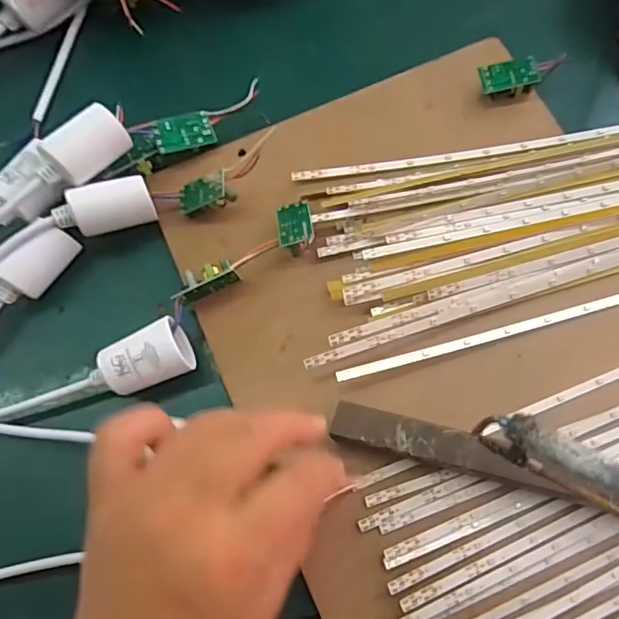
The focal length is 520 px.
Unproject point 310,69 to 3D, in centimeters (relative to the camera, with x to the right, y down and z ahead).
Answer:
(0.6, -17.6, 41.6)

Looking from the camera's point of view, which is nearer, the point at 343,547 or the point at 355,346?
the point at 343,547

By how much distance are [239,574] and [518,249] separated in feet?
0.762

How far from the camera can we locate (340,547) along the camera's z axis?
0.264 meters

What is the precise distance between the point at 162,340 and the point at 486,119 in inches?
9.84

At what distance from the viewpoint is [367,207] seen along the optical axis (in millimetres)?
331

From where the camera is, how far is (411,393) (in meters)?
0.281

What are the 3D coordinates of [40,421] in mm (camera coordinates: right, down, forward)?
(-151, 68, 333)

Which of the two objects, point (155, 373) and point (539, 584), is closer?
point (539, 584)

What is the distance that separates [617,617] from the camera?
22.4cm

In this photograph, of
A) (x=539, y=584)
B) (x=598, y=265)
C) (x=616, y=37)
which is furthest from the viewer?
(x=616, y=37)

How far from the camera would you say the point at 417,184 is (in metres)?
0.331

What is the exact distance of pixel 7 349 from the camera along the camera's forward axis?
1.166ft

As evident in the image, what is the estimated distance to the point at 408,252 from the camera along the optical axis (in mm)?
315

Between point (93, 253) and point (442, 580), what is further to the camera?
point (93, 253)

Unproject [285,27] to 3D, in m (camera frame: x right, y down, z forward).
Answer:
(-0.012, -0.205, 0.420)

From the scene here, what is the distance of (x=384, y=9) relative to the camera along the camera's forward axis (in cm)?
41.9

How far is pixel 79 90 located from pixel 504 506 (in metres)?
0.391

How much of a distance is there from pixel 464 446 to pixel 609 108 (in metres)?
0.253

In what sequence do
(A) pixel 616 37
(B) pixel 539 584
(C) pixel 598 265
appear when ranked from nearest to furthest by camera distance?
(B) pixel 539 584 < (C) pixel 598 265 < (A) pixel 616 37

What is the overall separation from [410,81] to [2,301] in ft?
0.948

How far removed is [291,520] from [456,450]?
10.7 cm

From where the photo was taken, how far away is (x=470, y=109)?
0.354 metres
